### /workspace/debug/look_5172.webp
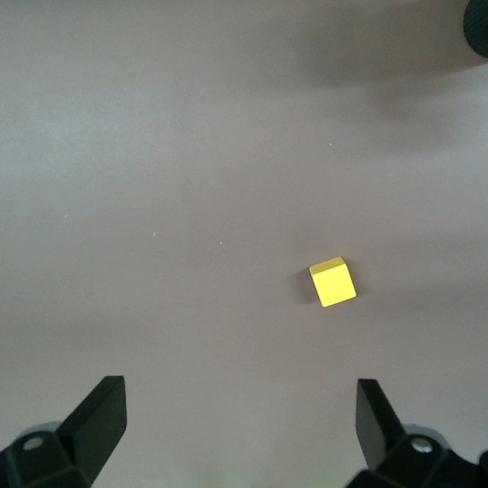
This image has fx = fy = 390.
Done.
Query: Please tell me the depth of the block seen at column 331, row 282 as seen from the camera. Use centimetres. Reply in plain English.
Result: The camera is 54.2cm from the block seen at column 331, row 282.
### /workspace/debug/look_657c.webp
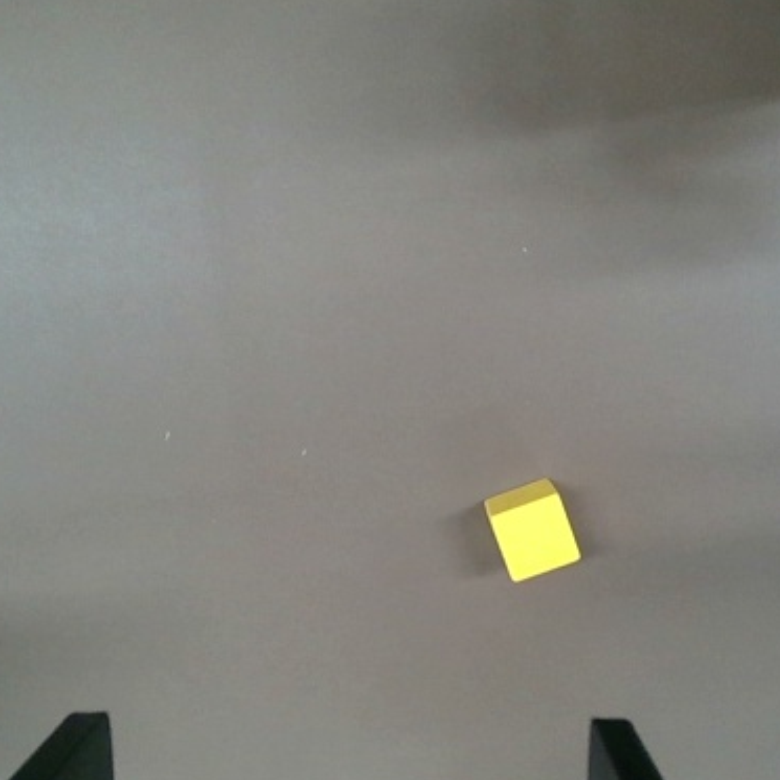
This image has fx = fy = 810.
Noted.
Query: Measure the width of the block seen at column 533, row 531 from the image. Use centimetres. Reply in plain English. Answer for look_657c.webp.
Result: I'd put it at 4.9cm.
